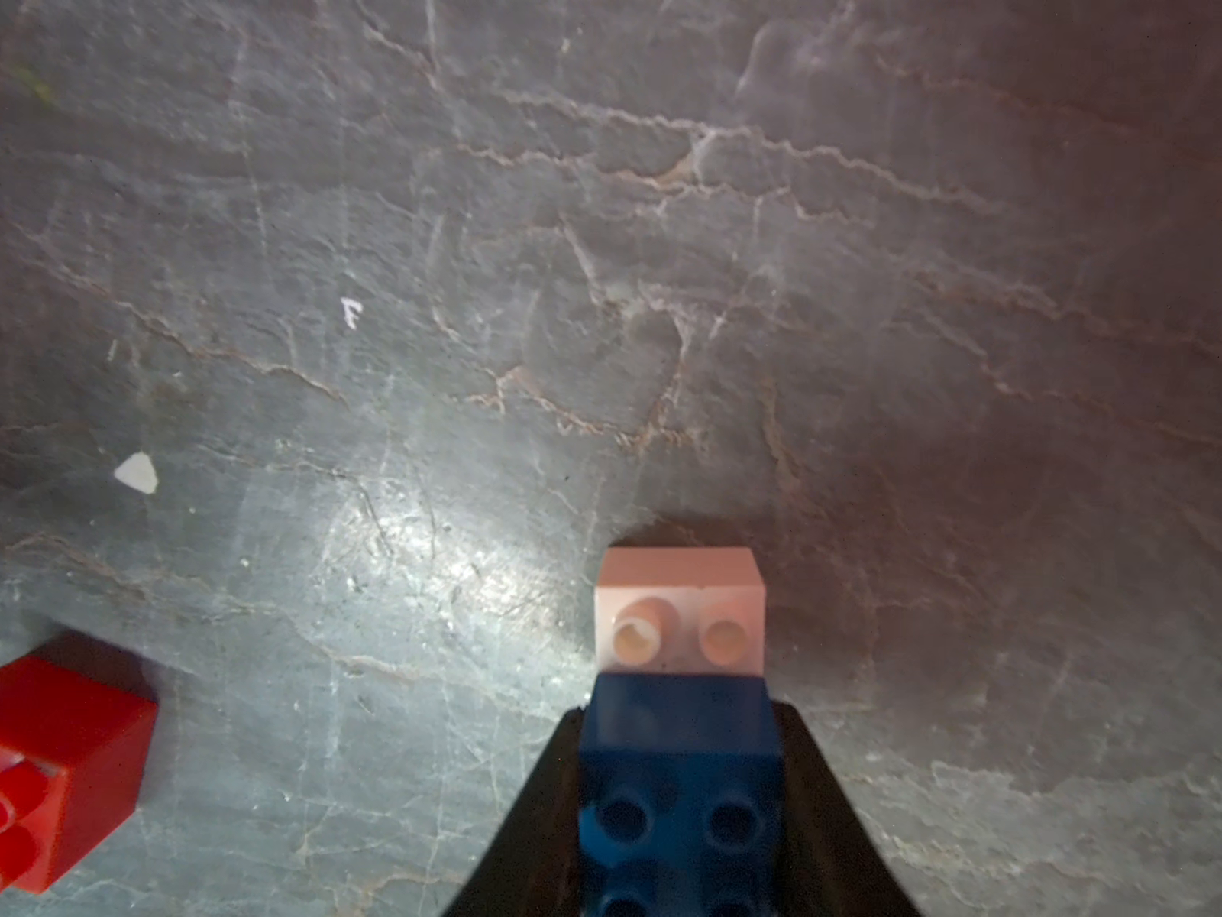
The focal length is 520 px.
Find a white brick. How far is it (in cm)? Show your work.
Position in the image: (679, 604)
Endpoints: (595, 611), (764, 611)
Apparent span = 764 - 595 = 169 px
Real span ≈ 3.1 cm
Depth = focal length × real span / apparent span = 520 × 3.1 / 169 = 9.5 cm
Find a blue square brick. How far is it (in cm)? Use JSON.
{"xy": [679, 777], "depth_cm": 7.9}
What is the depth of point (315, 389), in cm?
10.8
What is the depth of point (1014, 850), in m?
0.128
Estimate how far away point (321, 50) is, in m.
0.097
